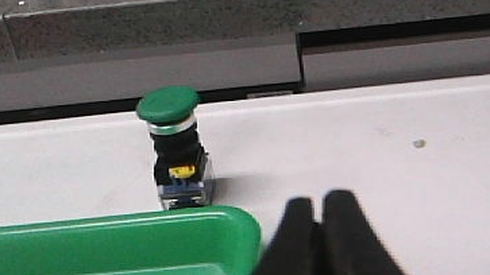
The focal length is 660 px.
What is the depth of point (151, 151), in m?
0.505
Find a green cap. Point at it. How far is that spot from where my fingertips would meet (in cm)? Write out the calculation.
Where the fingertips would meet: pixel (331, 244), depth ≈ 11.7 cm
Green cap: pixel (173, 104), depth ≈ 40.5 cm
Forward = object depth - fingertip depth = 40.5 - 11.7 = 28.8 cm
Right of the fingertips ≈ -8.9 cm
Down from the fingertips ≈ -0.6 cm
Distance = sqrt(forward^2 + right^2 + down^2) = sqrt(28.8^2 + (-8.9)^2 + (-0.6)^2) = 30.1 cm
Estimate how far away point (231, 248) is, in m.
0.379
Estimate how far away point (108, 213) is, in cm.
44.1
